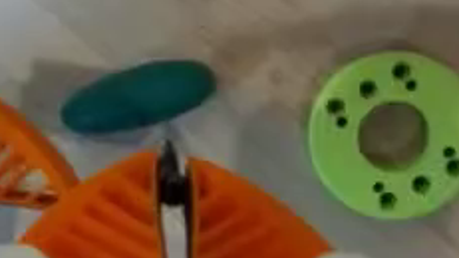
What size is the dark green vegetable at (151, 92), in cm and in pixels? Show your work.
Real size ~ 8.8 cm
Opposite edges: (61, 117), (213, 76)
Apparent size = sqrt((213 - 61)**2 + (117 - 76)**2) = 157 px
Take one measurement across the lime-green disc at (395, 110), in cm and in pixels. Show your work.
Real size ~ 8.8 cm
Opposite edges: (395, 52), (395, 219)
Apparent size = 219 - 52 = 167 px
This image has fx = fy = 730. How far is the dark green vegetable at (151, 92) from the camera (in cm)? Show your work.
Distance from the camera = focal length * real size / apparent size = 730 * 8.8 / 157 = 40.9 cm
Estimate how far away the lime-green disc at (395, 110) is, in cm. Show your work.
Distance from the camera = focal length * real size / apparent size = 730 * 8.8 / 167 = 38.5 cm
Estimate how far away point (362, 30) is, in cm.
39.4
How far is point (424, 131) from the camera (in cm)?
38.6
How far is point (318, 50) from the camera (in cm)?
40.0
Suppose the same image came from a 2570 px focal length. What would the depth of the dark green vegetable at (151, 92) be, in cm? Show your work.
Distance from the camera = focal length * real size / apparent size = 2570 * 8.8 / 157 = 144.1 cm
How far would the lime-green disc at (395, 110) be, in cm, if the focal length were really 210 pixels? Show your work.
Distance from the camera = focal length * real size / apparent size = 210 * 8.8 / 167 = 11.1 cm
